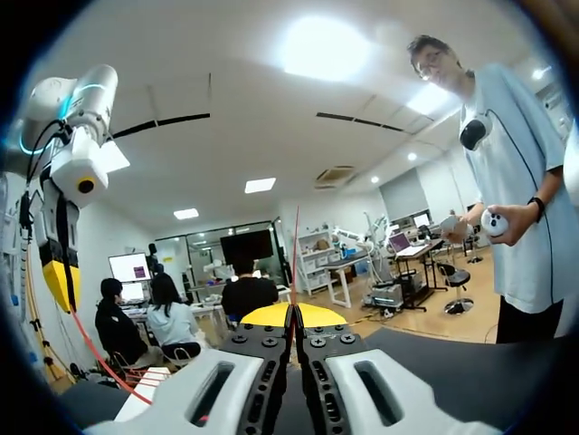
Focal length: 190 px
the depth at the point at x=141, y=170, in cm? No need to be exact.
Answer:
206 centimetres.
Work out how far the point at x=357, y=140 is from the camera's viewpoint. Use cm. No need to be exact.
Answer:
288 centimetres.
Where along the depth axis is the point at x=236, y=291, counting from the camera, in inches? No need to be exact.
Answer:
55 inches.
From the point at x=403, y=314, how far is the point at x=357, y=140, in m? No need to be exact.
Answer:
2.71 metres.
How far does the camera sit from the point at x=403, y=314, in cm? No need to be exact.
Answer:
188 centimetres.
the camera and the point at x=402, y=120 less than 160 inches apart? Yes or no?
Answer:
Yes.
